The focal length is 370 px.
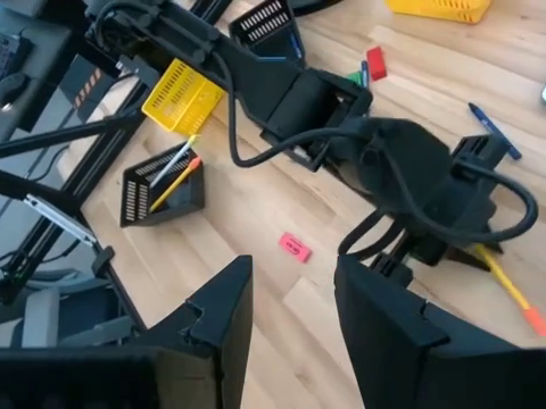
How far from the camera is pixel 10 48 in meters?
1.001

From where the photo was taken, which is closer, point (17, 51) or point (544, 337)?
point (544, 337)

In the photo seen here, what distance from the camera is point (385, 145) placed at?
0.902ft

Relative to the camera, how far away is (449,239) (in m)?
0.306

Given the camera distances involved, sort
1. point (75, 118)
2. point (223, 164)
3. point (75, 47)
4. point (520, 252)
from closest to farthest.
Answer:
point (520, 252)
point (223, 164)
point (75, 47)
point (75, 118)

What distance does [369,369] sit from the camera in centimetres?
8.2

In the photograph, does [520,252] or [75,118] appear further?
[75,118]

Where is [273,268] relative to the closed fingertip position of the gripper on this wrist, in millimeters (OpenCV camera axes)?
(-7, 69, 400)

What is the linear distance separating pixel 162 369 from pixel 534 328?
1.386 ft

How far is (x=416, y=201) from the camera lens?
0.939 feet

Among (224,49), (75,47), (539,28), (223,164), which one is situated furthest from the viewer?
(75,47)

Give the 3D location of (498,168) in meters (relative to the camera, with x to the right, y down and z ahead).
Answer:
(0.248, -0.039, 0.411)

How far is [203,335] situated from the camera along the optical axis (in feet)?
0.199

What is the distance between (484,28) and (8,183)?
0.796 metres

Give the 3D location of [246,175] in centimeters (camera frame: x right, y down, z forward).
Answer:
(-4.2, -4.5, 58.3)

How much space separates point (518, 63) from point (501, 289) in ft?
0.861

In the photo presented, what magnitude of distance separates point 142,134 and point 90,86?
228.6cm

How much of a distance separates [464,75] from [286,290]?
1.154 feet

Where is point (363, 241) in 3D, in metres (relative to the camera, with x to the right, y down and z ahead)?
(0.111, 0.046, 0.459)

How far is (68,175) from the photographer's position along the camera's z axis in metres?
0.799

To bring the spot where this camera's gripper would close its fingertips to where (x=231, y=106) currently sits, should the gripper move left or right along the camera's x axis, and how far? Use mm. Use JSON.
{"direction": "left", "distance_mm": 48}

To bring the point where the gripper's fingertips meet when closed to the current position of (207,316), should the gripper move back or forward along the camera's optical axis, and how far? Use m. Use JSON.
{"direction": "back", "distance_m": 0.042}

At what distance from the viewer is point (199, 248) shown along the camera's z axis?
1.916 ft

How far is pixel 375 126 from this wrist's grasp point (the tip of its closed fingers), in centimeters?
19.7

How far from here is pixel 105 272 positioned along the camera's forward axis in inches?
26.72

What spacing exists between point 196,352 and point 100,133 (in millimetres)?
758

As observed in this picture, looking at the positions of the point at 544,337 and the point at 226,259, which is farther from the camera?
the point at 226,259
